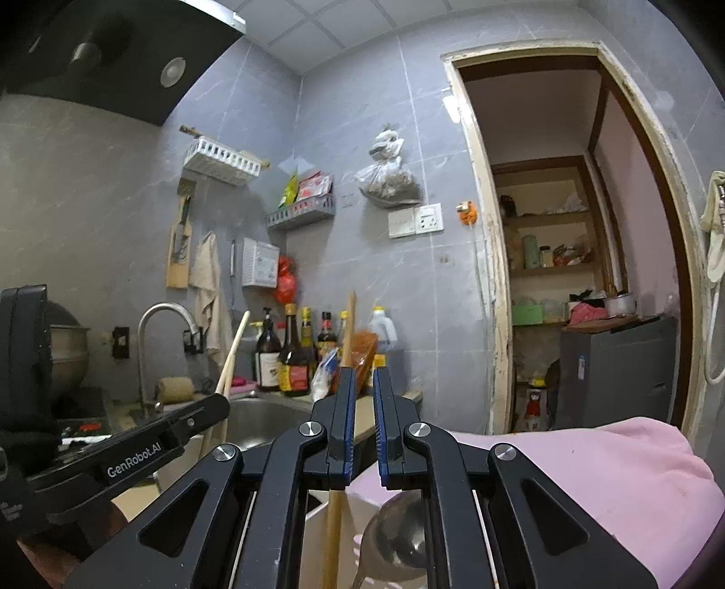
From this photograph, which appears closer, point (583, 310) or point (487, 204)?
point (487, 204)

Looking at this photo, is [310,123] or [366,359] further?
[310,123]

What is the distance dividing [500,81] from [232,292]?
5.978 ft

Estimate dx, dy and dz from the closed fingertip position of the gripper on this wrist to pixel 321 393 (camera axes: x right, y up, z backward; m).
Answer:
(-0.105, -0.209, -0.587)

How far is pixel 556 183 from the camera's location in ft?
5.321

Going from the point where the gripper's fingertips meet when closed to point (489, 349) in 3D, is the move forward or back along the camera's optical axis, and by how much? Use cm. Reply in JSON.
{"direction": "forward", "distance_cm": 55.7}

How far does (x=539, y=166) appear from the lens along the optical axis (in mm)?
1602

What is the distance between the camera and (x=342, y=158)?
3.190ft

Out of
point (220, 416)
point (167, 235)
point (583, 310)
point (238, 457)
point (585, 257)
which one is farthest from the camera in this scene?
point (585, 257)

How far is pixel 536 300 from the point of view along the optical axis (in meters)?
1.702

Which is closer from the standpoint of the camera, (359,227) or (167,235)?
(167,235)

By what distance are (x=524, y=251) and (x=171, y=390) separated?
84.00 inches

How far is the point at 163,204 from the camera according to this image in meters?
0.644

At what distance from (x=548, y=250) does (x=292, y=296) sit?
1.772 metres

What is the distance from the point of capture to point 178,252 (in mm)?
687

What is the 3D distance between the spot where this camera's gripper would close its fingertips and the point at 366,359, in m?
0.618

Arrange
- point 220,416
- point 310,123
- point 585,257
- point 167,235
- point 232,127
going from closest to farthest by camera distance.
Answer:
point 220,416 < point 167,235 < point 232,127 < point 310,123 < point 585,257

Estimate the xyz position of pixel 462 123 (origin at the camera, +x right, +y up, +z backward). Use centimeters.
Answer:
(33.9, 59.3, -73.9)

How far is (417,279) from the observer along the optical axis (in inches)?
31.58

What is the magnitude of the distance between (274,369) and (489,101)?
193.1 cm

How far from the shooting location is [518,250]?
176.9cm

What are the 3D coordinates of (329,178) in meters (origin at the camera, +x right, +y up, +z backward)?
(-0.112, 0.461, -0.964)

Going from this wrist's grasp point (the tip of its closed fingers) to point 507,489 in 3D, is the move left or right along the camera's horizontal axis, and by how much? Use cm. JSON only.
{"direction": "right", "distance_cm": 3.4}

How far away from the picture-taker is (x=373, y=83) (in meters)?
0.922

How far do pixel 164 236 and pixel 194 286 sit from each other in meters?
0.180

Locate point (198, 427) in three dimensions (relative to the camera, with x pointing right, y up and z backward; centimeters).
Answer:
(-9.6, -7.4, -13.3)

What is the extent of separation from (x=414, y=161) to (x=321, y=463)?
0.925 meters
